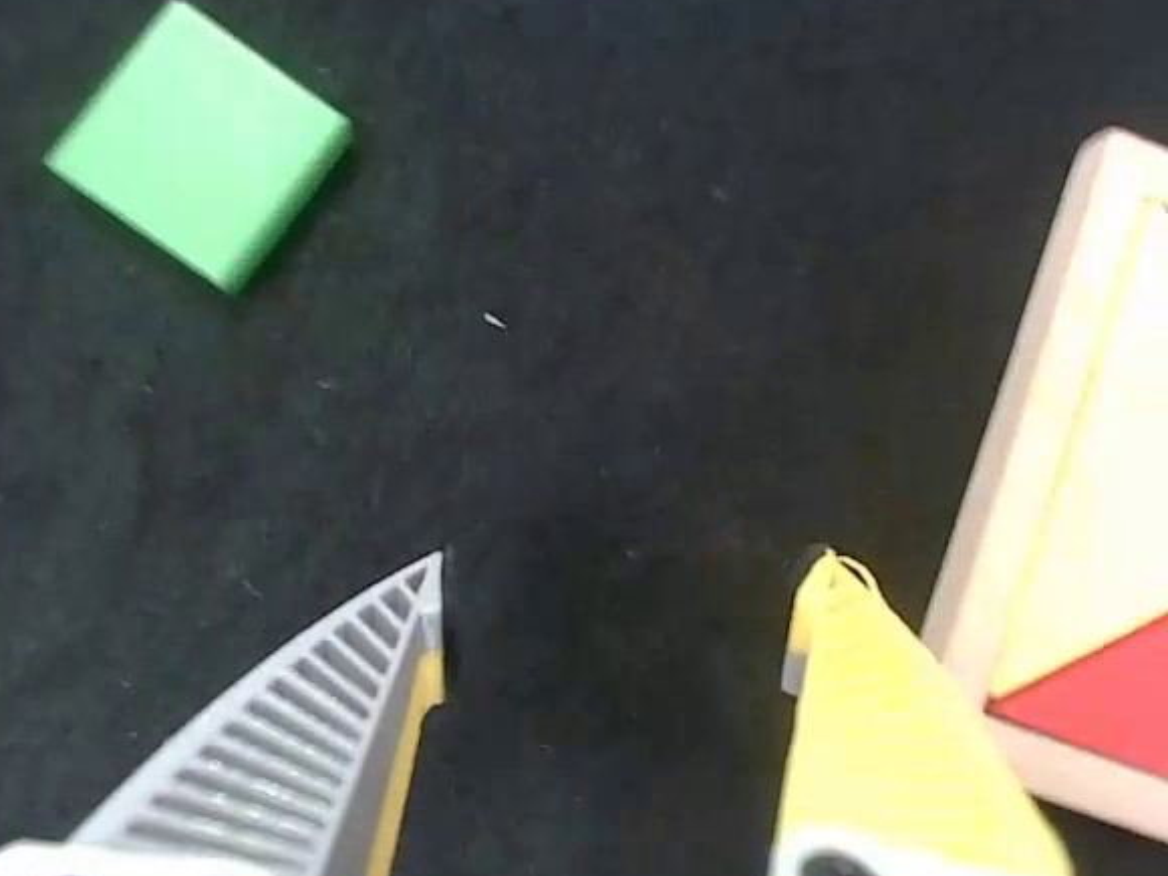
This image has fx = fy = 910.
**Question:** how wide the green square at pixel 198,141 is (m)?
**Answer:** Something like 0.038 meters.

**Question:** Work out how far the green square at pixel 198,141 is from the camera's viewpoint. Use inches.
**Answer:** Somewhere near 6.1 inches.

